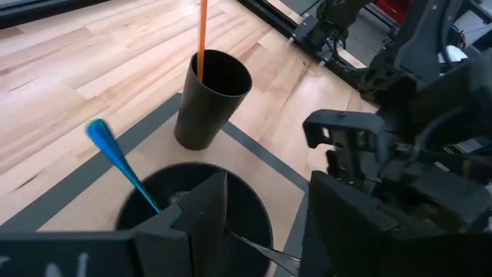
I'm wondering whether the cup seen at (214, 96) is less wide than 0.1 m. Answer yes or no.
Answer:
yes
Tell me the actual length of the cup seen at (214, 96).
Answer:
about 0.136 m
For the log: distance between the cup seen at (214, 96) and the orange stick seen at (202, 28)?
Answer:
about 0.075 m
